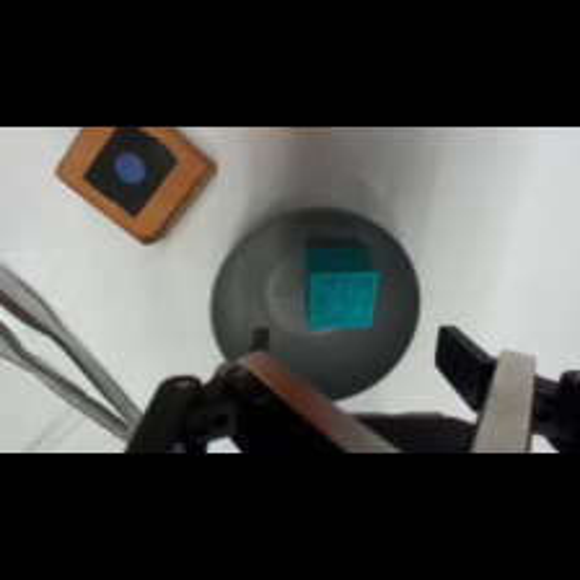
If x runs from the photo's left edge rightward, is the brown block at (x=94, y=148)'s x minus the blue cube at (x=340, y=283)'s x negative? Yes.
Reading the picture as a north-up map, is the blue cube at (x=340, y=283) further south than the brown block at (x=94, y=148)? Yes.
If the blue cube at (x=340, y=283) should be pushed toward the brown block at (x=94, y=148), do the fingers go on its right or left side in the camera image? Right.
